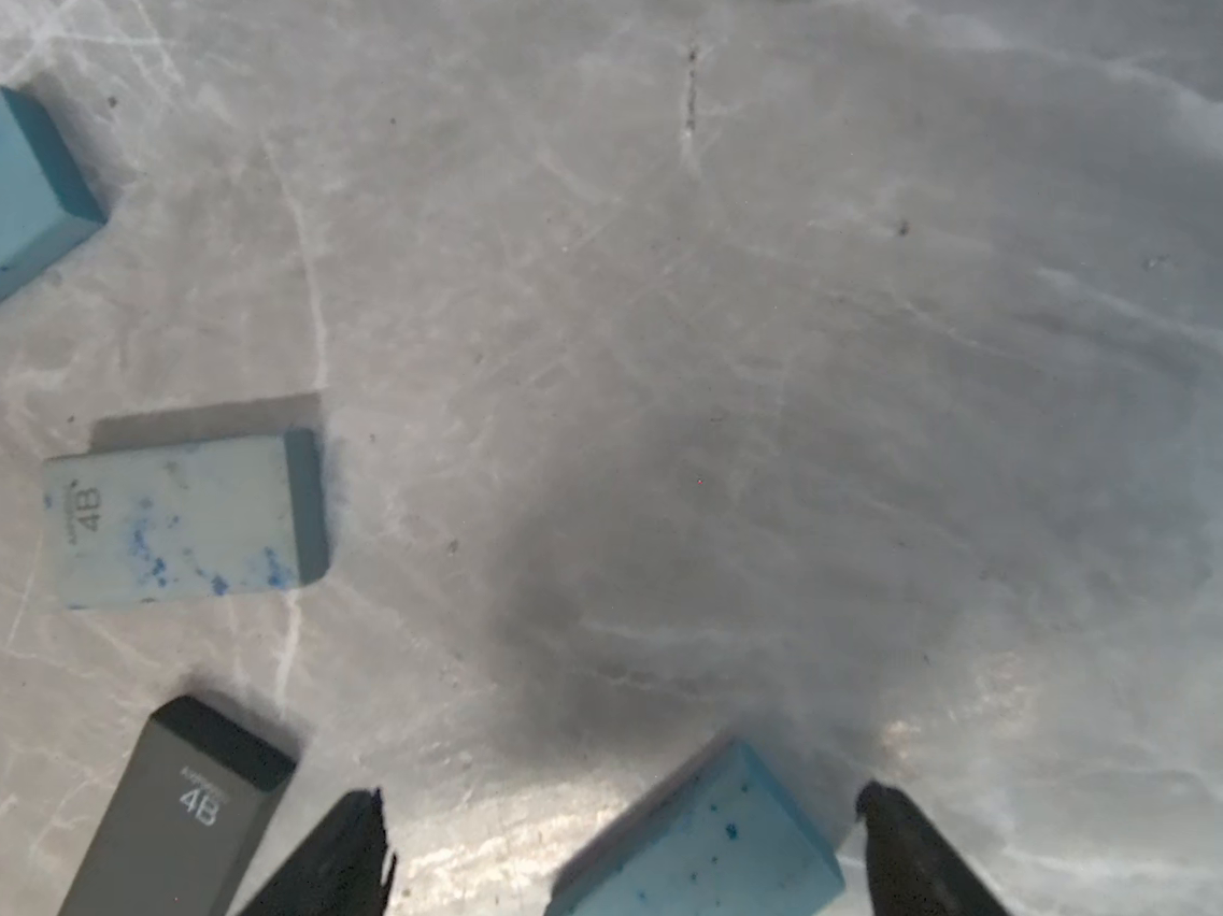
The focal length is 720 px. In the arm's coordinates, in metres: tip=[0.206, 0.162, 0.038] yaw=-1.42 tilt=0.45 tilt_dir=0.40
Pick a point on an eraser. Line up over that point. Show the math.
Eraser: pixel (692, 897)
Where the gripper would land: (648, 730)
Error right in the picture ≈ 0.008 m
Error up in the picture ≈ -0.017 m
Picture right, in the arm's axes = (cos(yaw), sin(yaw)) = (cos(-1.42), sin(-1.42)) = (0.150, -0.989)
Picture up, in the arm's axes = (-sin(yaw), cos(yaw)) = (0.989, 0.150)
Move = error right × picture right + error up × picture up = 0.008 × (0.150, -0.989) + (-0.017) × (0.989, 0.150) = (-0.016, -0.010) m
Target = tip + move = (0.206, 0.162) + (-0.016, -0.010) = (0.190, 0.152) m
Distance to move = √((-0.016)² + (-0.010)²) = 0.019 m
Lined up before moving (within 0.02 m)? 0.019 < 0.02, so yes
